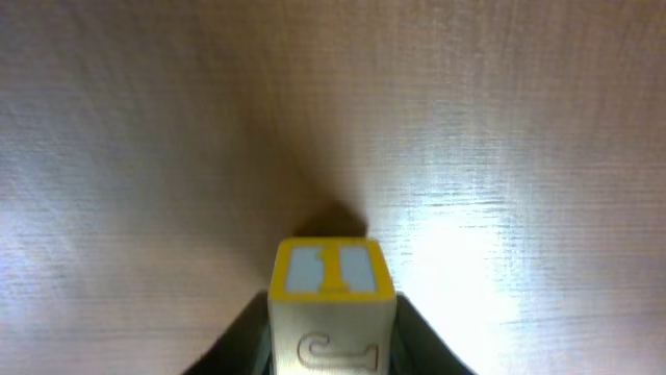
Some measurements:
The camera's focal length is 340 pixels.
**What's the range from the camera to the yellow-framed block seen at (333, 301) in millimeters? A rough figure will do.**
It's roughly 74 millimetres from the lens.

**I want to know how far the surface at (562, 123) is from the camera. In millimeters, please. A rough figure will do.**
99 millimetres, roughly.

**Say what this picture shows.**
A blurry view looks down on a small block with yellow edges, held by dark gripper fingers over a shiny brownish surface.

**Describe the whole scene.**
A small block with yellow edges and pale panels sits between dark gripper fingers at the bottom of the view. Behind it is a plain, glossy brownish surface with a bright white reflection to the right of the block and a dark shadow just beyond it. The picture is blurry and nothing else is clearly visible.

**How far is the surface at (630, 353) from me, looking through this camera in millimeters? A rough figure will do.**
The depth is 149 millimetres.

**For this photo, is the surface at (186, 52) or the surface at (643, 283) closer to the camera?**
The surface at (186, 52) is closest.

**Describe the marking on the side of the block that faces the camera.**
A dark, curved outline

